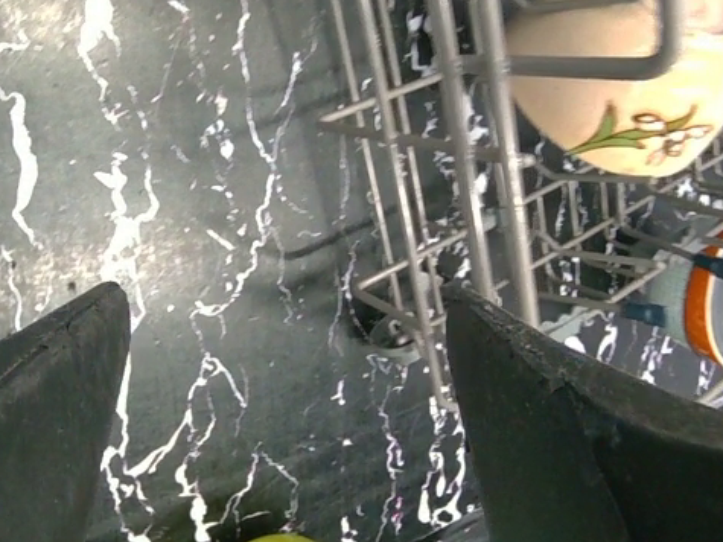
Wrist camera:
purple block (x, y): no purple block visible
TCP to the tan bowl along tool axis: 143 millimeters
